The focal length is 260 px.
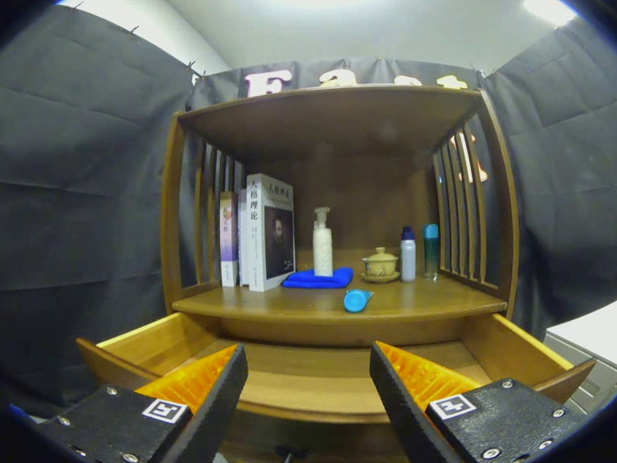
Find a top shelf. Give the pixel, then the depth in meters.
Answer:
[328, 112], 0.416 meters

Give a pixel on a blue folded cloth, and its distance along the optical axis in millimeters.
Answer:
(313, 281), 515 millimeters

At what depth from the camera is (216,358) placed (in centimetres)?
12.2

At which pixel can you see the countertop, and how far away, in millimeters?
[424, 302], 355 millimeters

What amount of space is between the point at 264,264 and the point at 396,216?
363 millimetres

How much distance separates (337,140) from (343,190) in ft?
0.540

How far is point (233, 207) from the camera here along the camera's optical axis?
545 millimetres

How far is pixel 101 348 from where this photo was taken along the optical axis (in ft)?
0.684

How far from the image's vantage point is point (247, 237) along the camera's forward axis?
0.525 meters

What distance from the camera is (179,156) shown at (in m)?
0.393

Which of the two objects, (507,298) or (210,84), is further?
(210,84)

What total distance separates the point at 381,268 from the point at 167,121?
123.7 cm

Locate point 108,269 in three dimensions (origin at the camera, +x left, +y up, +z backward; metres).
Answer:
(0.711, -0.151, -0.716)

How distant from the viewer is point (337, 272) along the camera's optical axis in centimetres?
57.3

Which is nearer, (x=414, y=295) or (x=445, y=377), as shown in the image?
(x=445, y=377)

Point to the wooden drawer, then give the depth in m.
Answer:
(151, 341), 0.294 m

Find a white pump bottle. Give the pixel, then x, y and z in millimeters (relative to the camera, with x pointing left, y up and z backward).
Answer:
(323,242), at (-33, -28, -569)

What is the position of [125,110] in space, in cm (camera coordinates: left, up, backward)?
(78.8, 61.2, -80.0)

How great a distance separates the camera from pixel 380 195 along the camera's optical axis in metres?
0.651

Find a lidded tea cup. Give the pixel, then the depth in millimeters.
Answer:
(380, 264), 519 millimeters

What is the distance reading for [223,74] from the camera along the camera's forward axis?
137.5 centimetres

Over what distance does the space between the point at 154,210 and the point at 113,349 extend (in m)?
0.863

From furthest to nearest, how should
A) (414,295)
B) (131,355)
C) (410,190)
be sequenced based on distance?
(410,190)
(414,295)
(131,355)
